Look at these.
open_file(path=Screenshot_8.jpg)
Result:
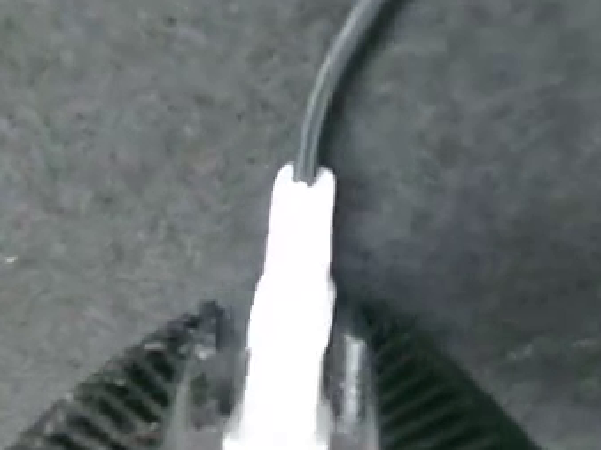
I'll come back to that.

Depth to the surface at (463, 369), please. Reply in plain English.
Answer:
The depth at the surface at (463, 369) is 12.1 centimetres.
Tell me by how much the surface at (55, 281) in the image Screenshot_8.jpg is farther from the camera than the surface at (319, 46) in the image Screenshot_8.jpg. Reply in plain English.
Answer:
The offset in depth of the surface at (55, 281) in the image Screenshot_8.jpg relative to the surface at (319, 46) in the image Screenshot_8.jpg is 3.7 centimetres.
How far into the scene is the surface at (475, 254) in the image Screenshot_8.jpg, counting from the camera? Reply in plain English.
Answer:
The distance from the camera to the surface at (475, 254) in the image Screenshot_8.jpg is 10.6 centimetres.
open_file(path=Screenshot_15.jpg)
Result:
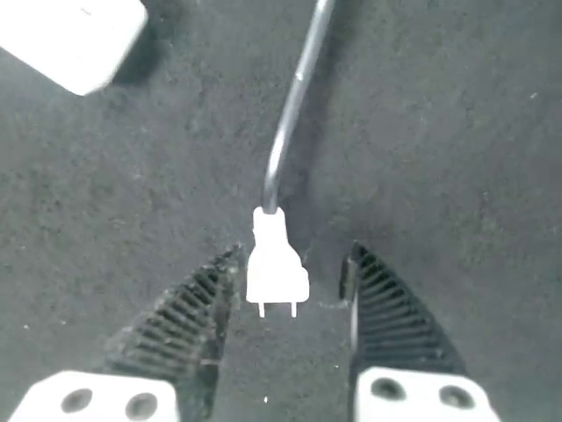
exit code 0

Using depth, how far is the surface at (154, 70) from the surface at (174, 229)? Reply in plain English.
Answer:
The segment joining the surface at (154, 70) and the surface at (174, 229) has a length of 5.6 centimetres.
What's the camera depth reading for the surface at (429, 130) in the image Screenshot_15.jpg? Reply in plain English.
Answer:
The camera sees the surface at (429, 130) in the image Screenshot_15.jpg at a depth of 13.6 centimetres.
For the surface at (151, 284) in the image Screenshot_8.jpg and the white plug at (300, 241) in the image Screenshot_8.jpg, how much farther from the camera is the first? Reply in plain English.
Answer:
The camera's distance to the surface at (151, 284) in the image Screenshot_8.jpg is greater than its distance to the white plug at (300, 241) in the image Screenshot_8.jpg by 2.2 centimetres.
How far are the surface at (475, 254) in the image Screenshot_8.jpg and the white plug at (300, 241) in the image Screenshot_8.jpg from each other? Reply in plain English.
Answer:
The surface at (475, 254) in the image Screenshot_8.jpg and the white plug at (300, 241) in the image Screenshot_8.jpg sit about 2.3 centimetres from each other.
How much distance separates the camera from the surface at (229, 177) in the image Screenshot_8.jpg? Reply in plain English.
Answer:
The surface at (229, 177) in the image Screenshot_8.jpg lies at roughly 10.8 centimetres from the camera.
